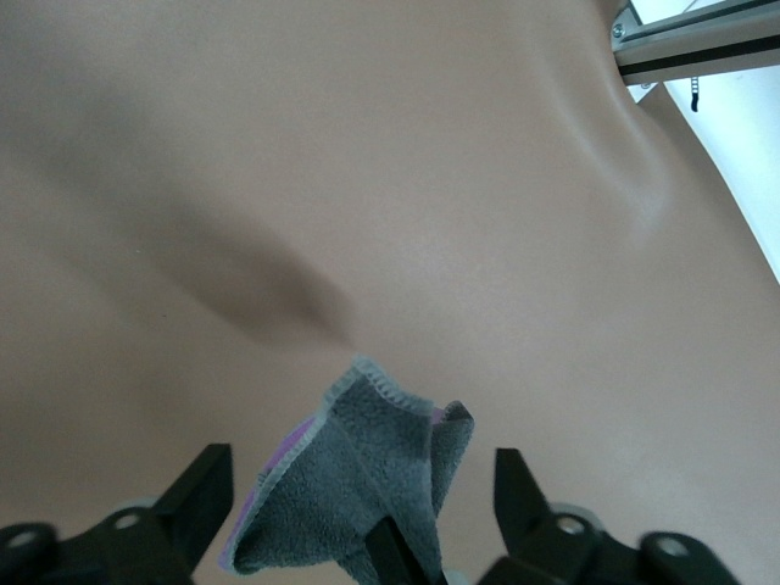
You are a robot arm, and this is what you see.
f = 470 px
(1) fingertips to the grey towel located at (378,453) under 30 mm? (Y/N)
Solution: Y.
